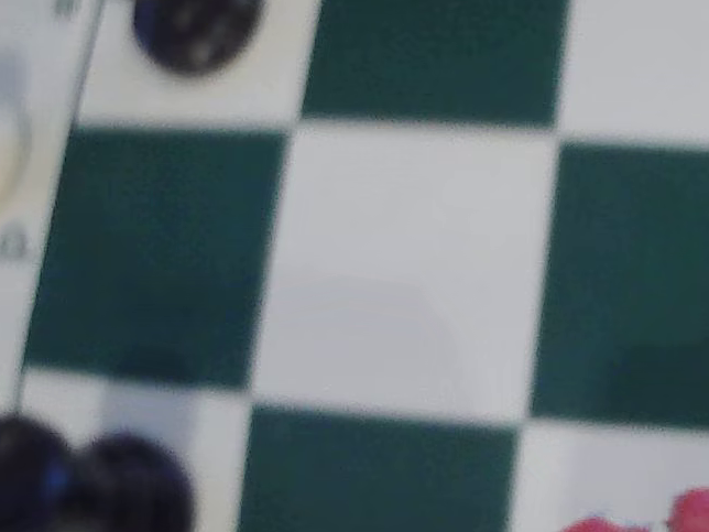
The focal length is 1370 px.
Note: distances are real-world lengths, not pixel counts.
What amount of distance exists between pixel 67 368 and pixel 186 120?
39mm

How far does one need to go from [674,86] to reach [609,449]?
0.157 feet

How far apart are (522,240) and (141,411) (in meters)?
0.056

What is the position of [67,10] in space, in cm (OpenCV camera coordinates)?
(-4.5, -3.9, 20.2)

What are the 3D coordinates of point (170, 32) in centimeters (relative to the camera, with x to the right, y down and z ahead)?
(-2.6, -3.2, 18.3)

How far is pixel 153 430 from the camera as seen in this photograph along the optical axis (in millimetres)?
179

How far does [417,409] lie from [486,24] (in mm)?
52

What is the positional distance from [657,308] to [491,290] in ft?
0.069

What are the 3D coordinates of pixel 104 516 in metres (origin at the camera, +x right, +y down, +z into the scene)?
(-0.031, 0.030, 0.159)

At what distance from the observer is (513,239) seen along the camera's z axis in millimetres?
172

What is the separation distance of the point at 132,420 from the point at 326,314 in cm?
3.1

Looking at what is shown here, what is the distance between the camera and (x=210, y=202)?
186 mm

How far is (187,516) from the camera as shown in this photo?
0.173 m

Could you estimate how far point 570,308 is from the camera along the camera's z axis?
0.550ft

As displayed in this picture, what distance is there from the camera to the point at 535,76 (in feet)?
0.581

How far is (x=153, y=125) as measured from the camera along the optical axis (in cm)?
19.2

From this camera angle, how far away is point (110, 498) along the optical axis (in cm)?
16.0

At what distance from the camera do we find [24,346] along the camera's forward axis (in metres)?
0.188
